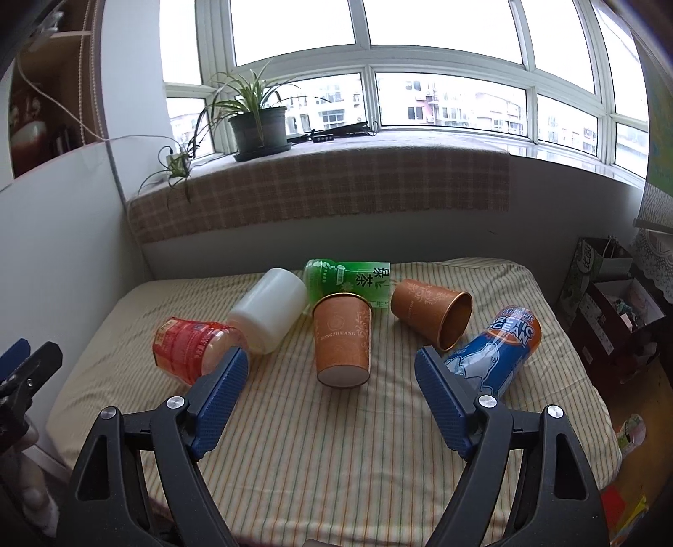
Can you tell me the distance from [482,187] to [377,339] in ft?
1.217

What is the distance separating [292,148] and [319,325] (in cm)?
49.5

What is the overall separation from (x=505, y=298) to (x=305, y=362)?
29.2 cm

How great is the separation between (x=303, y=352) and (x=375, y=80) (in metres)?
1.146

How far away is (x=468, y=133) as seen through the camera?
3.094 feet

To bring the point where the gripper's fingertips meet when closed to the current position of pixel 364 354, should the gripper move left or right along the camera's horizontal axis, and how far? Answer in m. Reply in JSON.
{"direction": "right", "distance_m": 0.030}

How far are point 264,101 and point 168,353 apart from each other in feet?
1.803

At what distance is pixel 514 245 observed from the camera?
48.3 cm

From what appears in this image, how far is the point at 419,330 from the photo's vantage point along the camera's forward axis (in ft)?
0.898

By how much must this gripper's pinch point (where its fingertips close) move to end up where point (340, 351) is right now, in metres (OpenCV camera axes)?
(0.007, 0.028, 0.101)

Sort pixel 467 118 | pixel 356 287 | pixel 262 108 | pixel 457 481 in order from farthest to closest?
pixel 467 118, pixel 262 108, pixel 356 287, pixel 457 481

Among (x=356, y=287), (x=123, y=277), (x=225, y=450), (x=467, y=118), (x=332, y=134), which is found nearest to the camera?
(x=225, y=450)

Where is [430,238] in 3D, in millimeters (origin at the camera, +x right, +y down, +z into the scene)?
(200, -86, 498)

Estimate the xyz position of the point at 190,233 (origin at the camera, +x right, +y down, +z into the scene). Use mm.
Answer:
(-334, -110, 542)

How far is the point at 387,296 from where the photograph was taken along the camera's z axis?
1.060ft

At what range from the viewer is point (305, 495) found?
16.1 centimetres

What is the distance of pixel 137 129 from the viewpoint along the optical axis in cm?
49.2

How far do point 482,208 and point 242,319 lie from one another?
47.8 centimetres

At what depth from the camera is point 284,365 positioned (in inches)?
11.30

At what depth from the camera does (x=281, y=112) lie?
50.5 cm

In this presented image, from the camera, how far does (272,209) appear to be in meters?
0.498

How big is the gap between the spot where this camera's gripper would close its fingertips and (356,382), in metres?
0.133

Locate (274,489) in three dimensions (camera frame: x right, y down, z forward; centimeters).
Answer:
(-4.9, 18.0, 16.6)

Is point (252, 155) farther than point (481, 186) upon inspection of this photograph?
Yes

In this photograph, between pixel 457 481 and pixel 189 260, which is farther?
pixel 189 260

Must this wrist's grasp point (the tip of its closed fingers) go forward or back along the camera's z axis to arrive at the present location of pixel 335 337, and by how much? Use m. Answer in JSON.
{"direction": "forward", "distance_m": 0.112}

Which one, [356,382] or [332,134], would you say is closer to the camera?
[356,382]
